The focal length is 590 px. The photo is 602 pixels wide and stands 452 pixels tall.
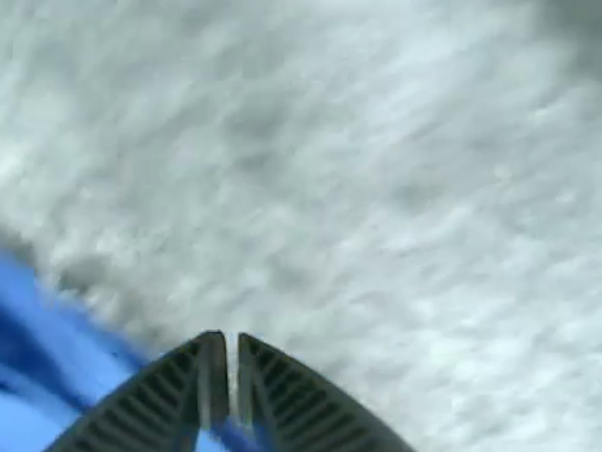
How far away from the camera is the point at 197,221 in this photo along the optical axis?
15.6cm

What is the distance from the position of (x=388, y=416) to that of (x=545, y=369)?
0.153 feet

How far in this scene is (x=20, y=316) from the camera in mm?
157

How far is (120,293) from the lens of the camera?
0.161m

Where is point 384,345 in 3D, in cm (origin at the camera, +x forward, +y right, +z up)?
(16.9, 2.4, -3.4)

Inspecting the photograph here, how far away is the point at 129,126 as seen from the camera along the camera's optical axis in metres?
0.147

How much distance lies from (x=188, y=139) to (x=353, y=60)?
4.5 centimetres

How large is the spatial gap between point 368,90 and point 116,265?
0.081 m

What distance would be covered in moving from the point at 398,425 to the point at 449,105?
0.094 metres

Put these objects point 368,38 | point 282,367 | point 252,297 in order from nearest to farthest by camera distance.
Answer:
point 282,367 → point 368,38 → point 252,297

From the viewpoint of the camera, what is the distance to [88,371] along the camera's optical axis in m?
0.162

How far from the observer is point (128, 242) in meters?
0.157

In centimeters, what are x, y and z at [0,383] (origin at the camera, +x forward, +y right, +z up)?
(16.2, -8.5, -4.5)

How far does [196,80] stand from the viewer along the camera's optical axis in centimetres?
14.5

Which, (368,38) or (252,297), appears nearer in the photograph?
(368,38)

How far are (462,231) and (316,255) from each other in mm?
39

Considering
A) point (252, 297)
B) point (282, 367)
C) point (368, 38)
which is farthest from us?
point (252, 297)

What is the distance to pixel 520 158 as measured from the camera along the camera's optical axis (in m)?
0.154

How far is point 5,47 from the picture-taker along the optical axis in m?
0.140

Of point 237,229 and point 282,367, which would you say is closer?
point 282,367

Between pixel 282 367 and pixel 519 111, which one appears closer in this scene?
pixel 282 367

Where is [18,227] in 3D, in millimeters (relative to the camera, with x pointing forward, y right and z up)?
(154, -76, 0)

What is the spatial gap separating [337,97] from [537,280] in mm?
74
